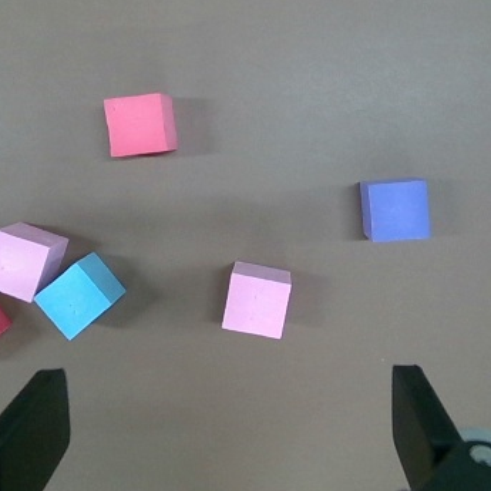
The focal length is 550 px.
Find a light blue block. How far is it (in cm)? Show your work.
Pixel: (87, 288)
Opposite edges: (50, 320), (109, 270)
Size in the image = √((109 - 50)² + (320 - 270)²) = 77 px
Real size ≈ 7.8 cm
Depth = focal length · real size / size in the image = 550 · 7.8 / 77 = 55.7 cm
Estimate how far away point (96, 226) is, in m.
0.63
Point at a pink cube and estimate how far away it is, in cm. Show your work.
Pixel: (258, 288)
Opposite edges: (251, 334), (263, 266)
Size in the image = √((263 - 251)² + (334 - 266)²) = 69 px
Real size ≈ 7.2 cm
Depth = focal length · real size / size in the image = 550 · 7.2 / 69 = 57.4 cm
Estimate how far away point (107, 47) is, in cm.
61.5
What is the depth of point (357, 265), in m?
0.62
